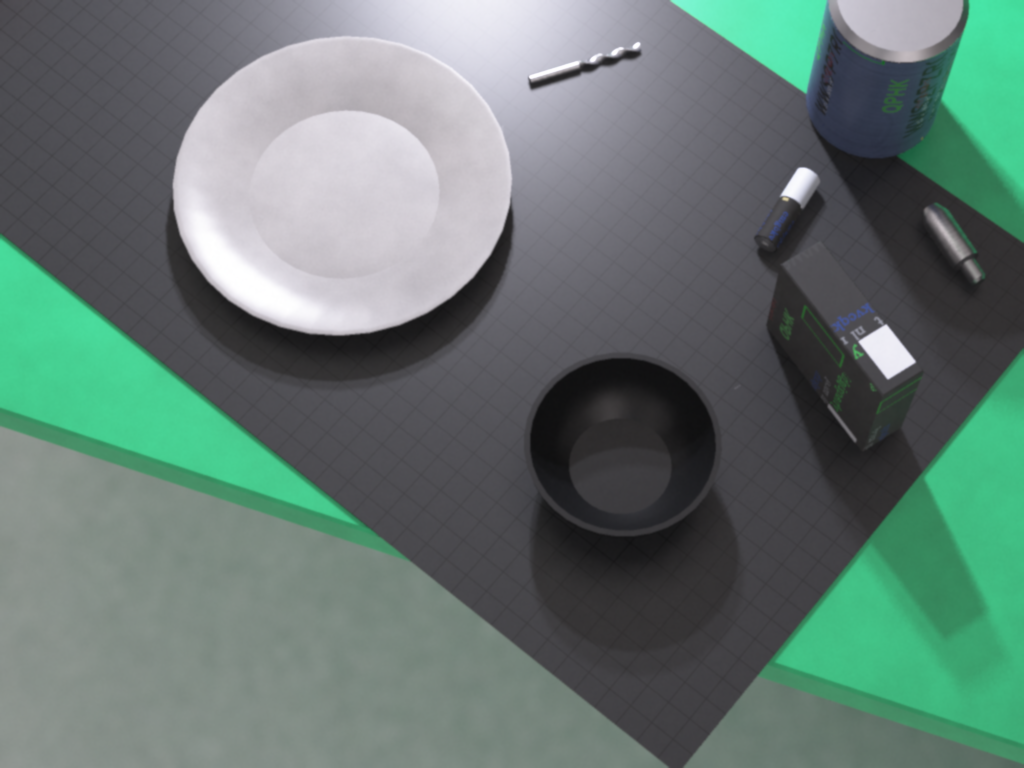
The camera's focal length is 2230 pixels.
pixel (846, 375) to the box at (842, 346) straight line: 0.9 in
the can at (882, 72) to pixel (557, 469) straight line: 10.6 in
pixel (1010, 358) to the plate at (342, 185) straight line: 14.9 in
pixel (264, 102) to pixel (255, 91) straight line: 0.3 in
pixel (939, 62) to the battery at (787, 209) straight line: 4.6 in
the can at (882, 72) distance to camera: 46.1 in
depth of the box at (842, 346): 44.5 in
